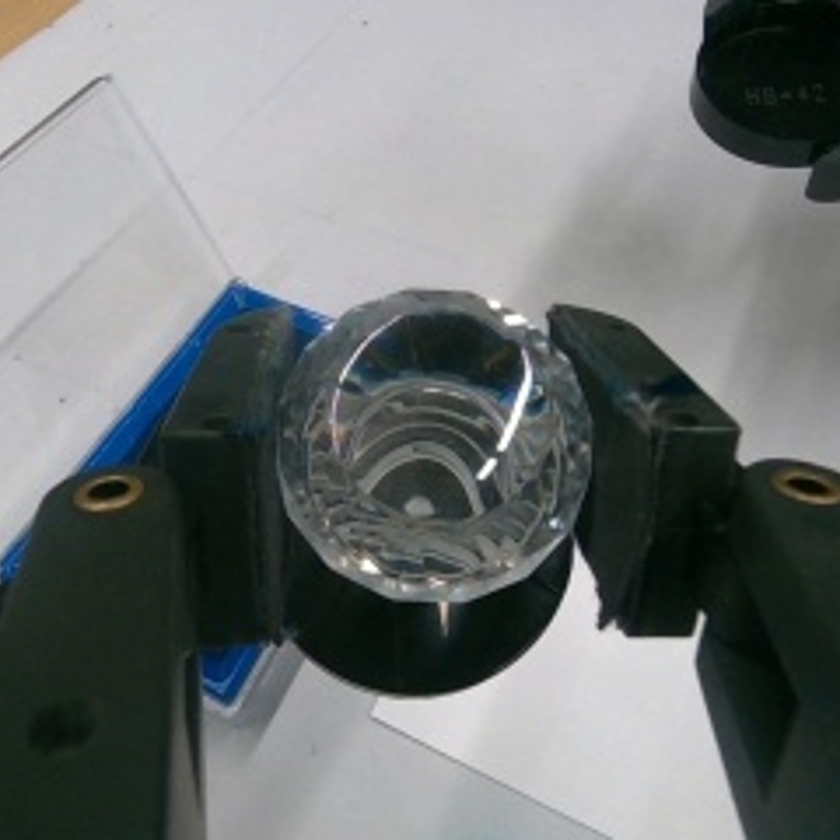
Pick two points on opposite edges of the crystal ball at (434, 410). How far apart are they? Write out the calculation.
Actual span ~ 4.0 cm
Endpoints: (434, 292), (434, 600)
Span in pixels = 600 - 292 = 308 px
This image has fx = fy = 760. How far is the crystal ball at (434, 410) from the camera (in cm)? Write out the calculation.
Depth = focal length * actual span / span in pixels = 760 * 4.0 / 308 = 9.9 cm
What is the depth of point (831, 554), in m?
0.068
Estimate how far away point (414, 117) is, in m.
0.374
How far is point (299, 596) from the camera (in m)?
0.106
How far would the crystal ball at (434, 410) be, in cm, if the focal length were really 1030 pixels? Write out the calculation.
Depth = focal length * actual span / span in pixels = 1030 * 4.0 / 308 = 13.4 cm
